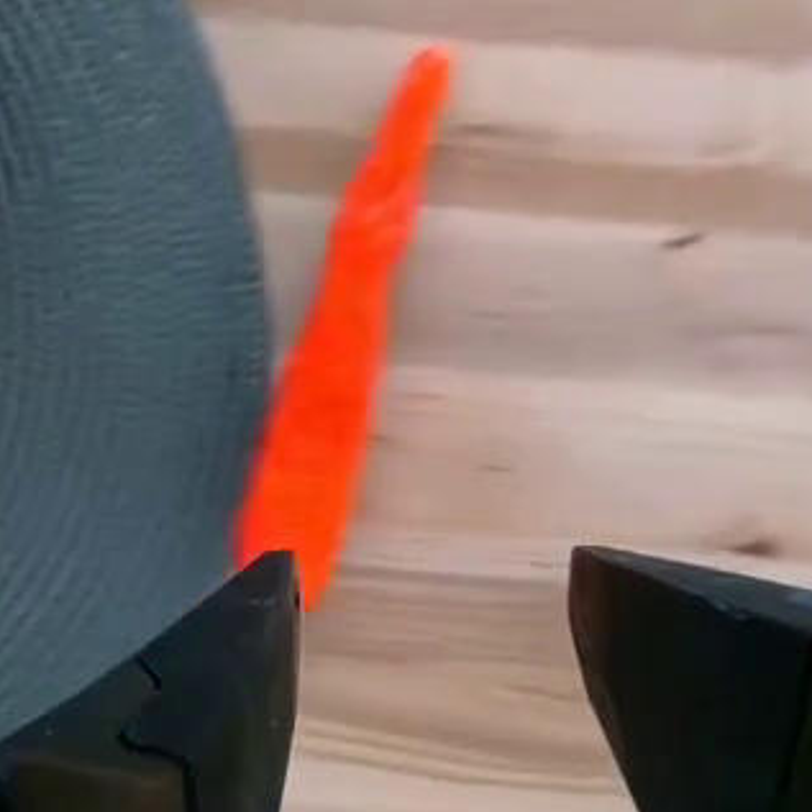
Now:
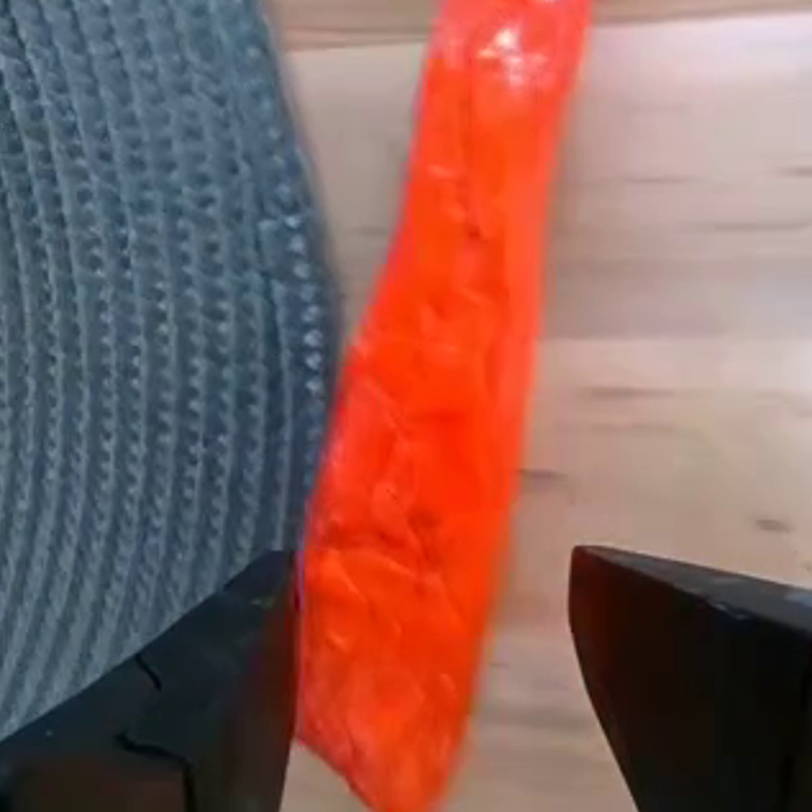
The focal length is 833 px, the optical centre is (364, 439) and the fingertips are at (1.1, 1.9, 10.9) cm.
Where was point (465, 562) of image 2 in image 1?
[339, 482]
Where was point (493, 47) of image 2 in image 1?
[371, 217]
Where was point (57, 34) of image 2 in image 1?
[109, 159]
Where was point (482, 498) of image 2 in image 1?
[350, 449]
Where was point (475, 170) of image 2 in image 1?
[358, 280]
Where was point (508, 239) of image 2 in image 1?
[372, 317]
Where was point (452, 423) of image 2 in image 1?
[336, 407]
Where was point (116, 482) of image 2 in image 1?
[124, 429]
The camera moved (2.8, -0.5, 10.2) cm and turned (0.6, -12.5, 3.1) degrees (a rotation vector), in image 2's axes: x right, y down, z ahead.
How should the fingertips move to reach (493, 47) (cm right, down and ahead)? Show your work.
Same point in image 1: (371, 217)
Lens distortion: small
With the camera's turn undone = (371, 217) rotated by (-0.6, 12.5, -3.1) degrees = (543, 216)
Shift in y = 216 - 47 = 169 px
Pixels from centre = 216 - 439 = -223 px
Depth = (focal length * move down - pixels from centre * move ahead) / shift = (833 * (-0.5) - (-223) * 10.2) / 169 = (-416.5 - (-2274.6)) / 169 = 1858.1 / 169 = 11.0 cm
Right of the camera = (x - centre x) * depth / focal length = (493 - 364) * 11.0 / 833 = 1.7 cm
Down from the camera = (y - centre y) * depth / focal length = (47 - 439) * 11.0 / 833 = -5.2 cm
Offset = (right, down, depth) - fingertips = (1.7, -5.2, 11.0) - (1.1, 1.9, 10.9) = (0.6, -7.1, 0.1) cm
Between the fingers? no
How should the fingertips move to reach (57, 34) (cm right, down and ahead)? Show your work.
Same point in image 1: (109, 159)
Lens distortion: small
With the camera's turn undone = (109, 159) rotated by (-0.6, 12.5, -3.1) degrees = (285, 189)
Shift in x = 285 - 57 = 228 px
Pixels from centre = 285 - 364 = -79 px
Depth = (focal length * move right - pixels from centre * move ahead) / shift = (833 * 2.8 - (-79) * 10.2) / 228 = (2332.4 - (-805.8)) / 228 = 3138.2 / 228 = 13.8 cm
Right of the camera = (x - centre x) * depth / focal length = (57 - 364) * 13.8 / 833 = -5.1 cm
Down from the camera = (y - centre y) * depth / focal length = (34 - 439) * 13.8 / 833 = -6.7 cm
Offset = (right, down, depth) - fingertips = (-5.1, -6.7, 13.8) - (1.1, 1.9, 10.9) = (-6.2, -8.6, 2.9) cm
Between the fingers? no
